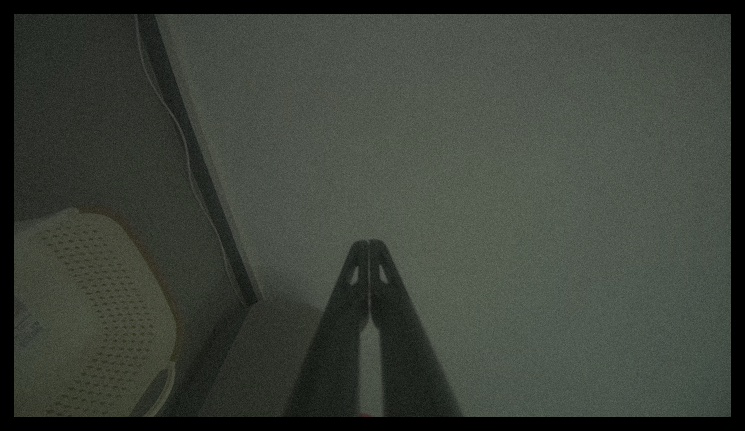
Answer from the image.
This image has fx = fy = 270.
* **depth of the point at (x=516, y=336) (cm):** 101.5
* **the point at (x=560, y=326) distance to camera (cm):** 96.5
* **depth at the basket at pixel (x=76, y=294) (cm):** 42.2
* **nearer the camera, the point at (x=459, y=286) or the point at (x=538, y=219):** point at (x=538, y=219)
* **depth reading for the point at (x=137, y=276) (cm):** 42.7
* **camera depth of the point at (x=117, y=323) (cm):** 46.1
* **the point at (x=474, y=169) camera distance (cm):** 71.1
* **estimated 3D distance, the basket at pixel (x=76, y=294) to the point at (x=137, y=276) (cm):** 11.5
